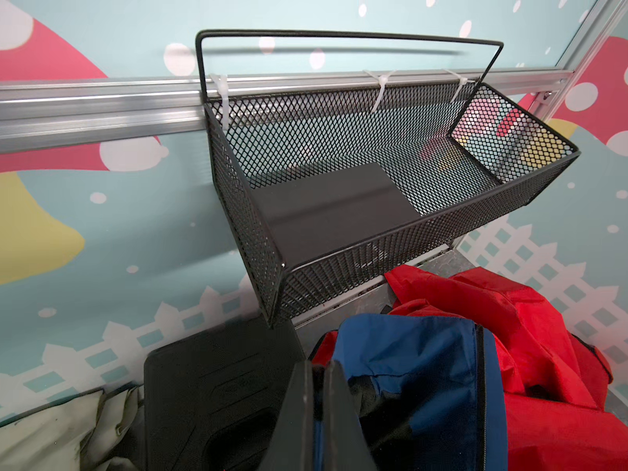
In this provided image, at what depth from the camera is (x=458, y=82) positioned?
0.331 meters

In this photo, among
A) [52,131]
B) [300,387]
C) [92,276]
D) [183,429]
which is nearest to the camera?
[300,387]

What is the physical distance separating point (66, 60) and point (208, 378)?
1.260 ft

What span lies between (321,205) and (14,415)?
488mm

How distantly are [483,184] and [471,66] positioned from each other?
177 millimetres

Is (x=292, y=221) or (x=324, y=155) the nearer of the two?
(x=292, y=221)

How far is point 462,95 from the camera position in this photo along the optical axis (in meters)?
0.356

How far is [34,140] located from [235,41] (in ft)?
0.528

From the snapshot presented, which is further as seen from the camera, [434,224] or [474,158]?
[474,158]

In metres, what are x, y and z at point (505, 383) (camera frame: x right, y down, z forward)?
(0.251, 0.182, 0.347)

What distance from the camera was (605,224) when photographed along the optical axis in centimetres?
51.4

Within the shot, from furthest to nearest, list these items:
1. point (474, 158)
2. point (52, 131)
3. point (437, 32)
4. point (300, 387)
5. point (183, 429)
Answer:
point (474, 158), point (183, 429), point (437, 32), point (52, 131), point (300, 387)

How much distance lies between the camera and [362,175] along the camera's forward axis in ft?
0.889

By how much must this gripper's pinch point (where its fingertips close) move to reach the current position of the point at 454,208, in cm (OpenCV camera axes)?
(9.7, -6.6, 8.7)

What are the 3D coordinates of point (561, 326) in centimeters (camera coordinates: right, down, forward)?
(39.2, 13.5, 41.6)

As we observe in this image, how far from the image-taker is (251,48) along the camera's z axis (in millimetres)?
236

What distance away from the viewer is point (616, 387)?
56.1cm

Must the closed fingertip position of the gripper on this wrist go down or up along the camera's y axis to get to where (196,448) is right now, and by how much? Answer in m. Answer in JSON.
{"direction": "down", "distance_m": 0.207}

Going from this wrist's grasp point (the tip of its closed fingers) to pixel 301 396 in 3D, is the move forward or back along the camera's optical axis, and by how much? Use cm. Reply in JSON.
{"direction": "back", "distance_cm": 1.8}

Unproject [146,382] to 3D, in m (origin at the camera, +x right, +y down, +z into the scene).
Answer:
(-0.242, 0.199, 0.389)

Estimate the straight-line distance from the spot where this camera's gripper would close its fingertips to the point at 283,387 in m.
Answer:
0.361

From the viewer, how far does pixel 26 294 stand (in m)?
0.268

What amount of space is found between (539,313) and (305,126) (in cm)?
43.7

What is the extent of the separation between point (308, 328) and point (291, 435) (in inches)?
19.89

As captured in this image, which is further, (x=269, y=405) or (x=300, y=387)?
(x=269, y=405)

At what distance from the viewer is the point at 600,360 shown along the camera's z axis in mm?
555

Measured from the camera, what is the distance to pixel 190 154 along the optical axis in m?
0.266
